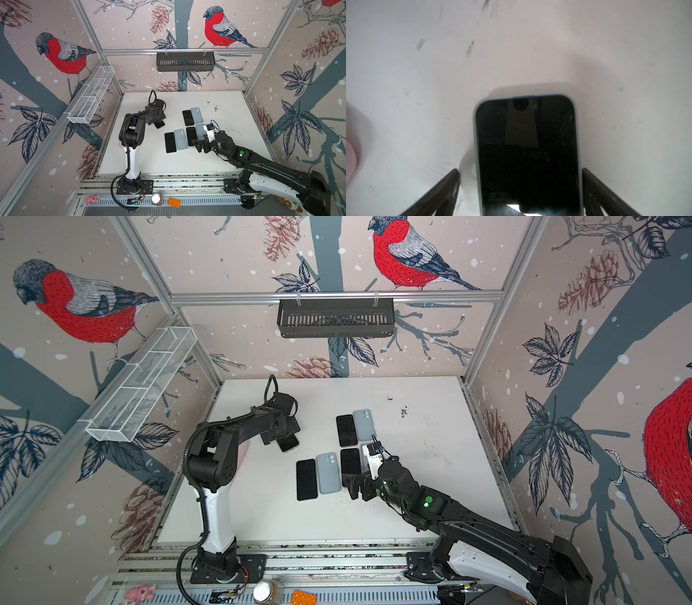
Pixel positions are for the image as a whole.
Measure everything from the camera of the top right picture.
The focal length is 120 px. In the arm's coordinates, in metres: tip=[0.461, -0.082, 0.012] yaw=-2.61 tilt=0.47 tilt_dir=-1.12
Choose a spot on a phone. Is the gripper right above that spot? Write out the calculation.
Phone: at (527, 150)
Going straight down, the gripper lands at: (518, 174)
Offset right in the image ≈ 0.006 m
Offset up in the image ≈ 0.021 m
Image right, in the arm's axes = (cos(yaw), sin(yaw)) = (cos(-2.61), sin(-2.61)) = (-0.862, -0.507)
Image up, in the arm's axes = (-sin(yaw), cos(yaw)) = (0.507, -0.862)
Move = offset right · image right + offset up · image up = 0.006 · (-0.862, -0.507) + 0.021 · (0.507, -0.862) = (0.005, -0.021) m
Goal = tip + move = (0.461, -0.082) + (0.005, -0.021) = (0.466, -0.103) m
Distance to move = √(0.005² + (-0.021)²) = 0.022 m
Lined up (within 0.02 m)? 0.022 ≥ 0.02, so no
